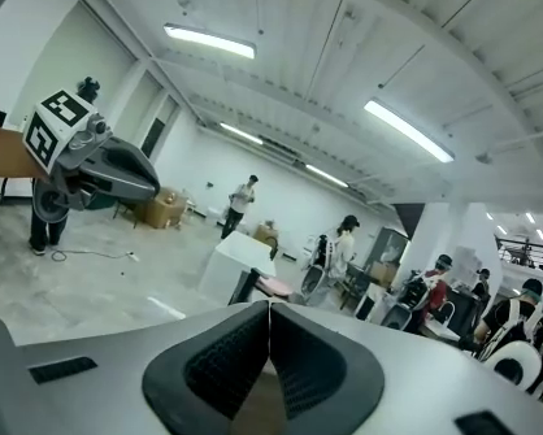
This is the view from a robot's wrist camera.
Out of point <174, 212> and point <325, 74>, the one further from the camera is point <174, 212>.
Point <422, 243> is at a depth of 9.9 ft.
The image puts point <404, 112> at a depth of 5.9 ft.
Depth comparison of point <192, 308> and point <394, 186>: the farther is point <394, 186>.
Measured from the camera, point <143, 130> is 11.1 ft away.
